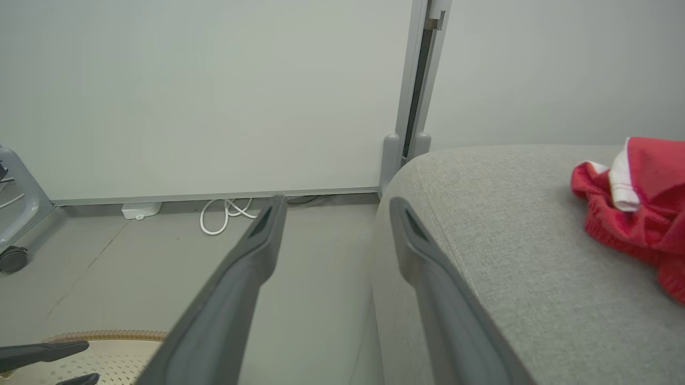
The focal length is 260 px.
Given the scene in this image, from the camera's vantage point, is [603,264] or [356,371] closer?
[603,264]

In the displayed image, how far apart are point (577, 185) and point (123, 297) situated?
79.1cm

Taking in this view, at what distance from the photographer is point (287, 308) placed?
21.32 inches

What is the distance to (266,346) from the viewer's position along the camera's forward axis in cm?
48.1

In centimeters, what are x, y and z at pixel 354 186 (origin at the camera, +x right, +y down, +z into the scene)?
(3.4, -1.7, 74.1)

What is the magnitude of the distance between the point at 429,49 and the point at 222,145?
519 mm

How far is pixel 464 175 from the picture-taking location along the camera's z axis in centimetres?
30.4

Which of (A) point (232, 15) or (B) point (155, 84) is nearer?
(A) point (232, 15)

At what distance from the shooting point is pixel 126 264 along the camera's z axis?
616mm

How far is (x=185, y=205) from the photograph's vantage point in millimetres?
796

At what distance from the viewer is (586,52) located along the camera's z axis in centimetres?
55.9

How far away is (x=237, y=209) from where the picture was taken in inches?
30.39

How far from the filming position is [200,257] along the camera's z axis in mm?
641

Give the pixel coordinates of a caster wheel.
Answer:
(12, 259)

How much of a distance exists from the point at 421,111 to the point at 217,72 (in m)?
0.462

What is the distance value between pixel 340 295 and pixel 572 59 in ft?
2.433

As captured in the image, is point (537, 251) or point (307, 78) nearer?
point (537, 251)

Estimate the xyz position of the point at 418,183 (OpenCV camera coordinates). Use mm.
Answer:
(95, -11, 327)
